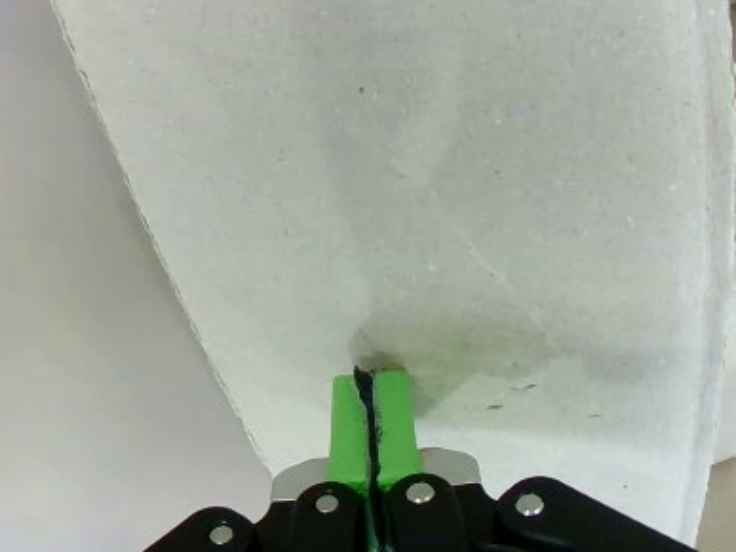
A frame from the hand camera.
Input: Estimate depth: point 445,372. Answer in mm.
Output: I'd estimate 142 millimeters.
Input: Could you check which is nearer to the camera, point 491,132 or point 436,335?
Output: Point 491,132, it seems.
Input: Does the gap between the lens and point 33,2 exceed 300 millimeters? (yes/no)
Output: No
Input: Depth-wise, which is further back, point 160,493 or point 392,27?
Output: It's point 160,493.
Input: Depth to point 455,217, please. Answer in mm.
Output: The camera is 121 millimeters from point 455,217.
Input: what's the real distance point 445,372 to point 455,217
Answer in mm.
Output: Roughly 37 millimeters in a straight line.
